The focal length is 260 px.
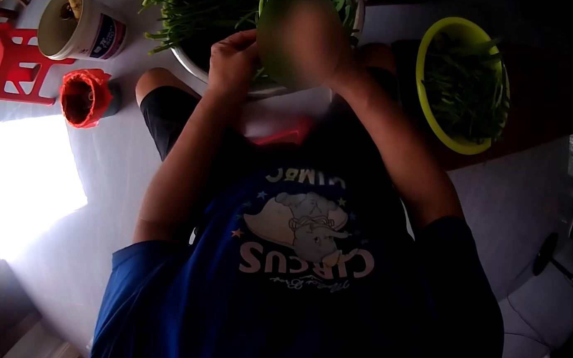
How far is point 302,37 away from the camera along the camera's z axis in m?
0.31

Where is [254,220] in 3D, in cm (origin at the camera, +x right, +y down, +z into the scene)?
(-3.8, 5.0, 30.2)

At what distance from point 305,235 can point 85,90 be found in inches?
43.35

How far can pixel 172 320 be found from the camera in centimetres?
17.5

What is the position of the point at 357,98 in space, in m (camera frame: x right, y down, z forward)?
(0.105, -0.113, 0.344)

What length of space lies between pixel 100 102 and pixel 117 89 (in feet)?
0.61

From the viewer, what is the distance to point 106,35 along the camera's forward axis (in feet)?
2.41

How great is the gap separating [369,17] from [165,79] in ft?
2.85

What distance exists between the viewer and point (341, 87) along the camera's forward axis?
34.0 cm

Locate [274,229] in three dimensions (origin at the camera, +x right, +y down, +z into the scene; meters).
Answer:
(-0.013, 0.060, 0.297)

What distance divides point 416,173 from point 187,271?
31.3 cm

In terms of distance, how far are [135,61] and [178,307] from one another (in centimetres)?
121.5

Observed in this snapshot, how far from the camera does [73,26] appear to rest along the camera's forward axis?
2.152ft

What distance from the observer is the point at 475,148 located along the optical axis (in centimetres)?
49.6

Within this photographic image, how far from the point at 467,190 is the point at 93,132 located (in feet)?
6.54

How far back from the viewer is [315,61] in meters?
0.32

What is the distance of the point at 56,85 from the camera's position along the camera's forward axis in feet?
3.18

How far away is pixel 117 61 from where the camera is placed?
93.2 centimetres
